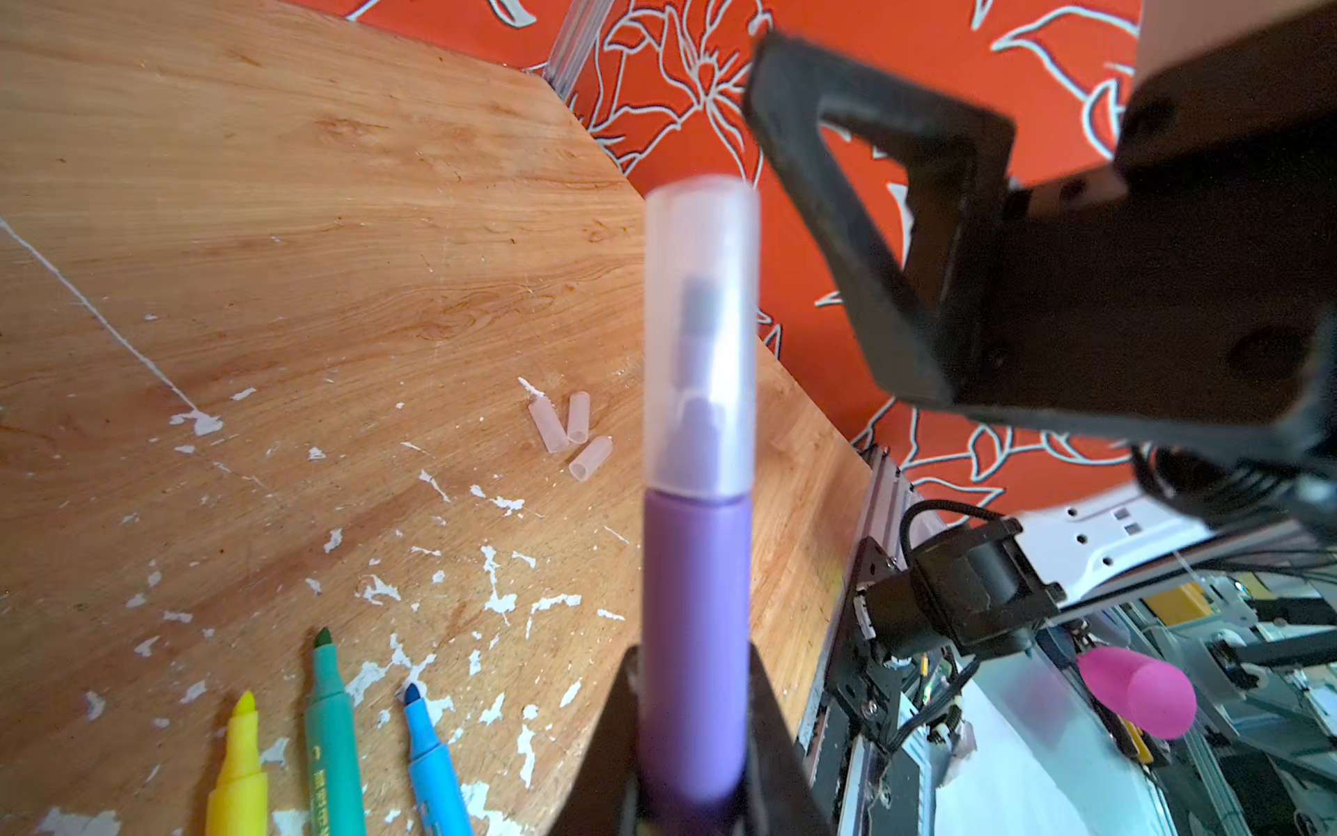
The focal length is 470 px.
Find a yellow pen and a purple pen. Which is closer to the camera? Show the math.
Yellow pen: pixel (239, 799), depth ≈ 15.5 cm
Purple pen: pixel (679, 253), depth ≈ 6.0 cm
Compare the depths: 6.0 < 15.5
Closer to the camera: purple pen
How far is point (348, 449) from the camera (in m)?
0.246
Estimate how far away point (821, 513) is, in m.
0.499
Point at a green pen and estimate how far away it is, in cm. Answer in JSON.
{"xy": [331, 738], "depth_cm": 17.5}
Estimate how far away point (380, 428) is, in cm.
26.3
